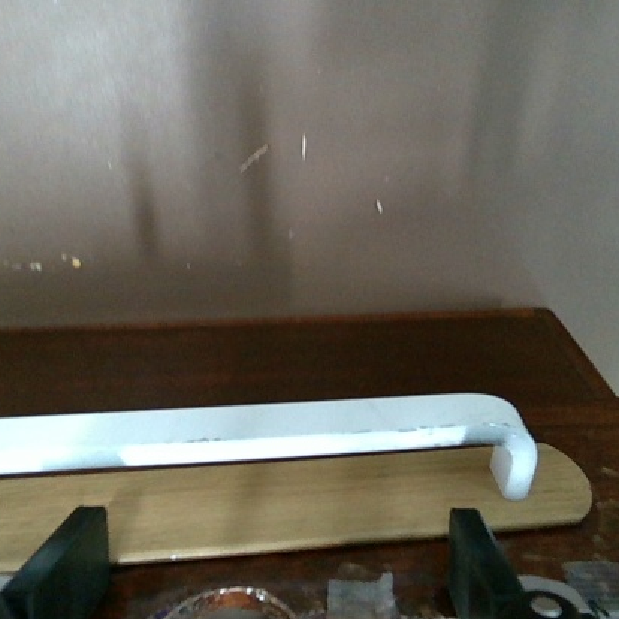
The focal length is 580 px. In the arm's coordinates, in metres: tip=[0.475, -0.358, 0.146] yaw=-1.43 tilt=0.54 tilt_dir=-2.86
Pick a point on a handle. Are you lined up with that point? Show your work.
Handle: pixel (210, 441)
Spot straight below the gripper: (267, 253)
Error right in the image ≈ -0.018 m
Error up in the image ≈ 0.026 m, after correcting for the viewing angle (in raw pixels, the point is below the landing spot)
Image right, in the arm's axes = (cos(yaw), sin(yaw)) = (cos(-1.43), sin(-1.43)) = (0.140, -0.990)
Image up, in the arm's axes = (-sin(yaw), cos(yaw)) = (0.990, 0.140)
Move = error right × image right + error up × image up = -0.018 × (0.140, -0.990) + 0.026 × (0.990, 0.140) = (0.023, 0.021) m
Target = tip + move = (0.475, -0.358) + (0.023, 0.021) = (0.498, -0.337) m
Distance to move = √(0.023² + 0.021²) = 0.031 m
Lined up (within 0.02 m)? 0.031 ≥ 0.02, so no
